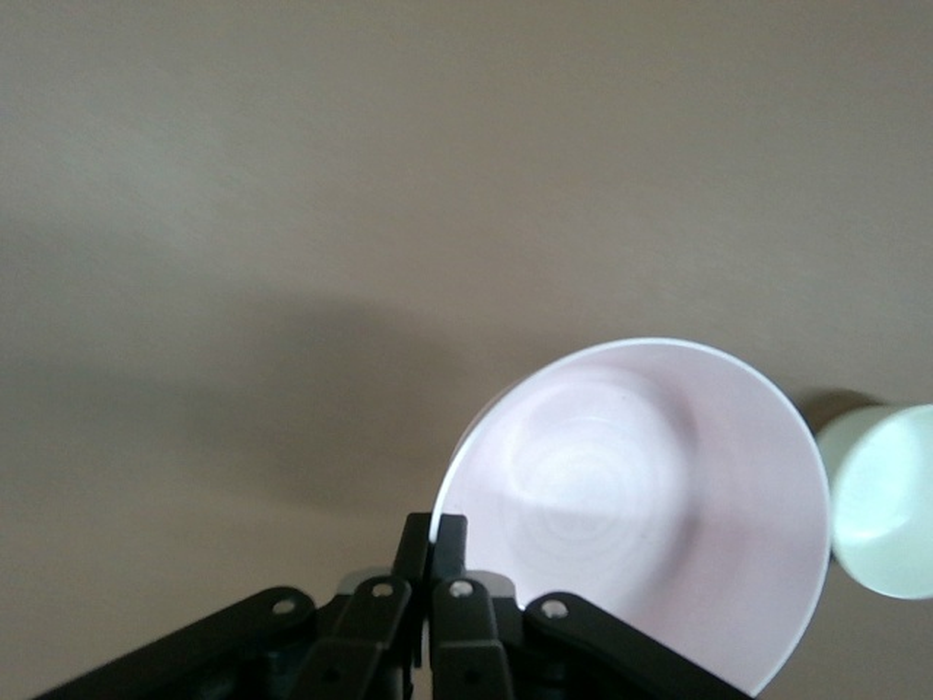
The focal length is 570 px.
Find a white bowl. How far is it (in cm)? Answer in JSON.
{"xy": [888, 502], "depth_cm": 35.8}
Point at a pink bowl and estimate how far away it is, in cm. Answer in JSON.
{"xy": [642, 511], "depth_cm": 20.1}
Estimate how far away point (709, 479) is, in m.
0.193
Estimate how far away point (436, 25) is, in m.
0.306
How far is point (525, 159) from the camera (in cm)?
32.0
